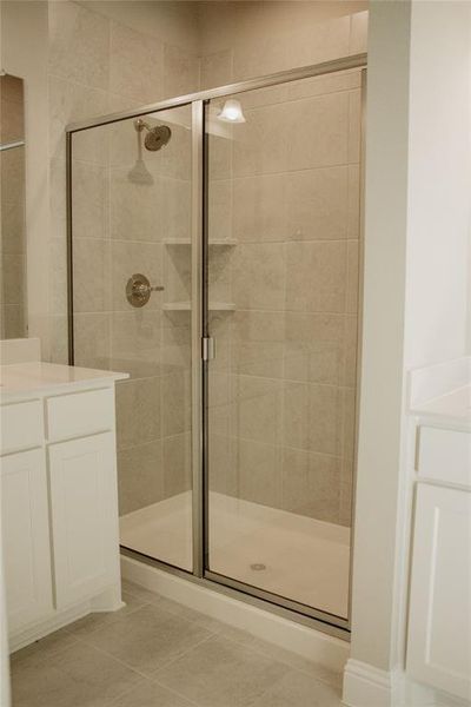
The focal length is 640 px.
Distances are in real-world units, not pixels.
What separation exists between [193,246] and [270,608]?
1.33 metres

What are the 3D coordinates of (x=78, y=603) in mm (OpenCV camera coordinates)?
(-541, 861, 2186)

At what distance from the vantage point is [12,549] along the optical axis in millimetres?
1936

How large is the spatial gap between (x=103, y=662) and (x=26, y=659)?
252 millimetres

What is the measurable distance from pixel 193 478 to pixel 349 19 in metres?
2.03

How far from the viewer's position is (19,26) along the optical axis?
8.34 ft

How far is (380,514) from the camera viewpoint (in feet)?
5.82

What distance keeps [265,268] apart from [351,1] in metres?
1.22

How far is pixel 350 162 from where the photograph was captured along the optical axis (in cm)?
218

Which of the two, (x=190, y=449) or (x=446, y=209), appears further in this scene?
(x=190, y=449)

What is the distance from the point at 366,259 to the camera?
173 centimetres

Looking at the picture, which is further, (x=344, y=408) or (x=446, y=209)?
(x=344, y=408)

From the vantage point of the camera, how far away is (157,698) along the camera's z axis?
6.11 feet

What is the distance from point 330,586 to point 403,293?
1.12m

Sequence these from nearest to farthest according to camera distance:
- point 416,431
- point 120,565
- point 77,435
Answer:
point 416,431 → point 77,435 → point 120,565

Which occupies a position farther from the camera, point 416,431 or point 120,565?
point 120,565

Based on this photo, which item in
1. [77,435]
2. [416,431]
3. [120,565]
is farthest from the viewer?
[120,565]

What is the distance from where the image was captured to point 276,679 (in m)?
1.95

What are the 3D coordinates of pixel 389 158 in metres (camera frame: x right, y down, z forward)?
(0.40, -0.51, 1.67)

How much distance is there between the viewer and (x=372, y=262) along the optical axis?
172 centimetres

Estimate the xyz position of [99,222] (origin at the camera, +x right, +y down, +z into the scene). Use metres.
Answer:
(-0.59, -0.57, 2.75)

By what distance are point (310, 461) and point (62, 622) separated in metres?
1.11

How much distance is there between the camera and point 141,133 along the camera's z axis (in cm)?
260
